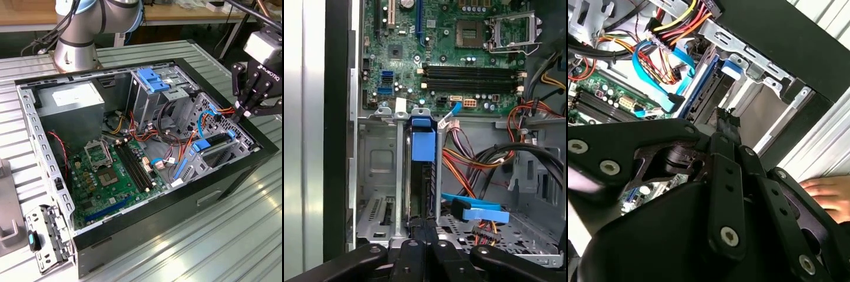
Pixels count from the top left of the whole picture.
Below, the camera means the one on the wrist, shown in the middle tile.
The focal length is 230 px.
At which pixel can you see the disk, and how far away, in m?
(420,183), 0.216 m

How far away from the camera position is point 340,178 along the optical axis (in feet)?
0.62

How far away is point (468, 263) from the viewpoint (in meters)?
0.10

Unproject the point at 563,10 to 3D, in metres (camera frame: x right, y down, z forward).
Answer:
(0.166, -0.157, 0.294)

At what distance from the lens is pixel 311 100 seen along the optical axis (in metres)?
0.35

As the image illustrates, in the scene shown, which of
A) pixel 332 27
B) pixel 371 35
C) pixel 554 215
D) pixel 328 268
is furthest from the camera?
pixel 371 35

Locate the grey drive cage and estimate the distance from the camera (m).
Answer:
(374,170), 0.357 m

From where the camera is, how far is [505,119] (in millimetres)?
369

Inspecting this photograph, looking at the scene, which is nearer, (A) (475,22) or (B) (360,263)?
(B) (360,263)

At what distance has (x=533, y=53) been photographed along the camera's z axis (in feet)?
1.19

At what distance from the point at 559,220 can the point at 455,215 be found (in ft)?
0.55

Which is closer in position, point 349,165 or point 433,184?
point 349,165

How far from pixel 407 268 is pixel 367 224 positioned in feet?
0.54

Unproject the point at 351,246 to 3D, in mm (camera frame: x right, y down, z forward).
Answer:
(-64, 92, 197)

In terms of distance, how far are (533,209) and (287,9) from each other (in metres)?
0.47

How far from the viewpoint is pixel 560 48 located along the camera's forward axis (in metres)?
0.34

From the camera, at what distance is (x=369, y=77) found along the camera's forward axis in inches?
13.30

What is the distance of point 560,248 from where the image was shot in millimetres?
237

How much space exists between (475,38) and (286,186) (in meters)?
0.37
